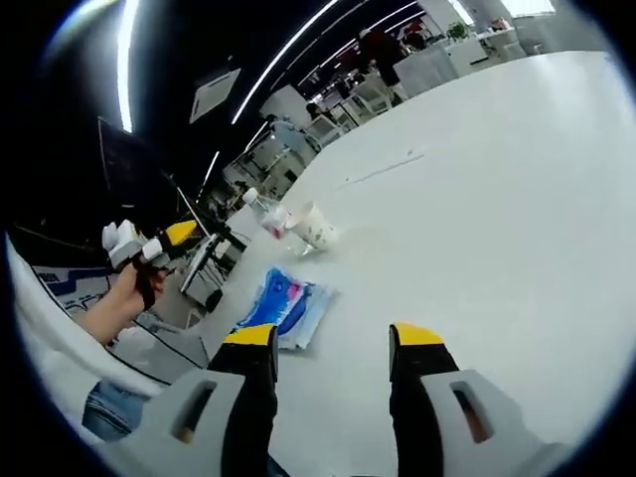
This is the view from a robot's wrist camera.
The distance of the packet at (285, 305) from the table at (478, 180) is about 14.0 in.
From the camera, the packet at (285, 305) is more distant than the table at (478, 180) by 3.6 in.
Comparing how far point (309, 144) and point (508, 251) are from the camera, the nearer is point (508, 251).
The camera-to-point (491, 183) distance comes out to 8.5 in.
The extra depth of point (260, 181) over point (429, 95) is 184.8 in.
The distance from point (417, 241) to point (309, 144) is 149.0 in.
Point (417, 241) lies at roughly 10.0 in from the camera.
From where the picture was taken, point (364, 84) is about 88.2 in away.
